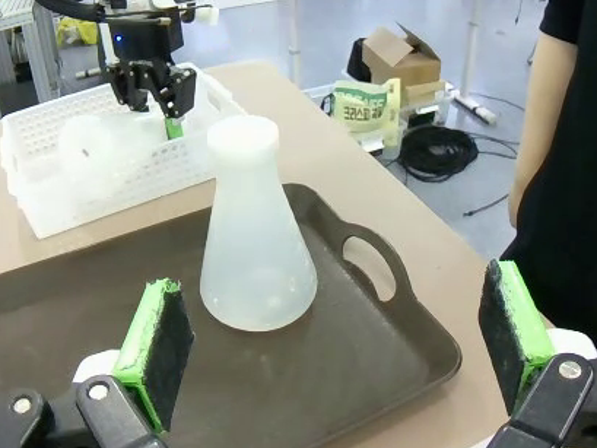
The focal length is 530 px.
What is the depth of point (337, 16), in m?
3.923
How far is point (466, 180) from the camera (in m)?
2.069
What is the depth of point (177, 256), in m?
0.508
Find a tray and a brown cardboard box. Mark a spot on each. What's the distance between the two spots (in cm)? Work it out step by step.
Tray: pixel (263, 397), depth ≈ 37.4 cm
Brown cardboard box: pixel (406, 60), depth ≈ 207.4 cm
Offset across the image ≈ 69.0 cm
Depth offset = 207.4 - 37.4 = 170.0 cm
Straight-line distance = √(offset across the image² + depth offset²) = √(69.0² + 170.0²) = 183.5 cm
